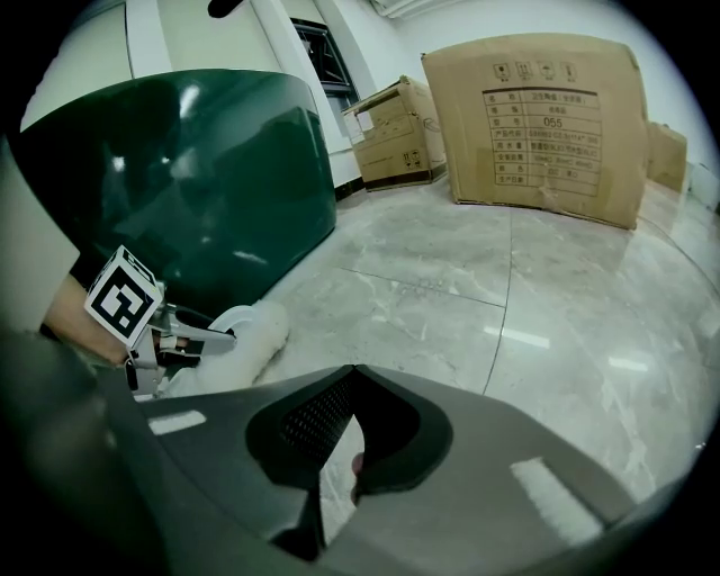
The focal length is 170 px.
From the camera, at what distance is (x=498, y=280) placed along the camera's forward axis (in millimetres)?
206

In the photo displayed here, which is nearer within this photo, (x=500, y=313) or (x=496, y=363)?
(x=496, y=363)

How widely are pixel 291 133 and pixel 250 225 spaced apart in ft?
0.89

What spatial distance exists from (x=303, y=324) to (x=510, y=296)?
1.039 feet

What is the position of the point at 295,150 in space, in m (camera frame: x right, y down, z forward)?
(-0.160, -0.360, 0.365)

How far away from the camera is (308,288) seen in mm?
363

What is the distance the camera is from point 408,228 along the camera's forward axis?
420 mm

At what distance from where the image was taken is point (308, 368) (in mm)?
211

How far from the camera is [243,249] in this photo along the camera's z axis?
33.3cm

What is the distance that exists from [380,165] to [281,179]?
0.72 metres

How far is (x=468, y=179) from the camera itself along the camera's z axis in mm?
374

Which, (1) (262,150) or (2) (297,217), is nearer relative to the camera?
(1) (262,150)

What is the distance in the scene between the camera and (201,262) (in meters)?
0.26

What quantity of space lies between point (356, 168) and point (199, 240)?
4.147 ft

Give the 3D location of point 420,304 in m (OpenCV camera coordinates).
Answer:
(0.091, 0.025, 0.231)

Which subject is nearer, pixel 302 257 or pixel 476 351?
pixel 476 351

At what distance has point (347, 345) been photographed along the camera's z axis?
0.721 ft

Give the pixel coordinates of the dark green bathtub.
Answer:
[191, 169]
